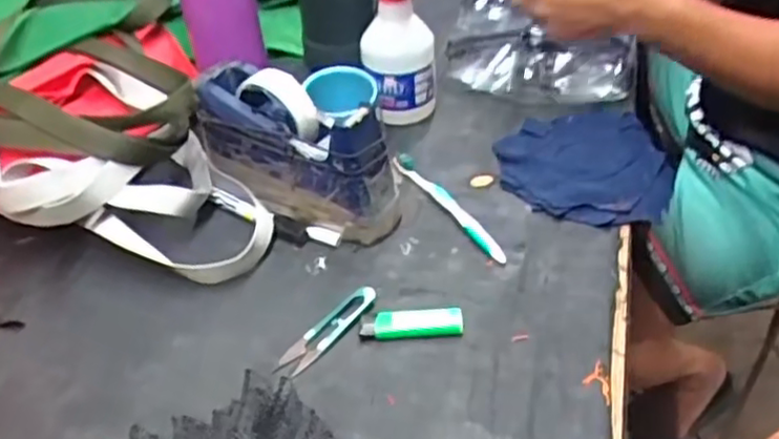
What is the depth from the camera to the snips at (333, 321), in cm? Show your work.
Edge pixels: (274, 371), (366, 286)
Physical size across the line of sight ≈ 10.0 cm
Size in the image = √((366 - 274)² + (371 - 286)²) = 125 px
Focal length ≈ 700 px
Depth = focal length · physical size / size in the image = 700 · 10.0 / 125 = 56.0 cm
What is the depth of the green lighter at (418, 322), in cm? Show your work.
Edge pixels: (360, 326), (463, 321)
Physical size across the line of sight ≈ 8.2 cm
Size in the image = √((463 - 360)² + (326 - 321)²) = 103 px
Depth = focal length · physical size / size in the image = 700 · 8.2 / 103 = 55.7 cm
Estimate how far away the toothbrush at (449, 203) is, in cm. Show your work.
Edge pixels: (396, 156), (507, 260)
Physical size across the line of sight ≈ 14.3 cm
Size in the image = √((507 - 396)² + (260 - 156)²) = 152 px
Depth = focal length · physical size / size in the image = 700 · 14.3 / 152 = 65.9 cm
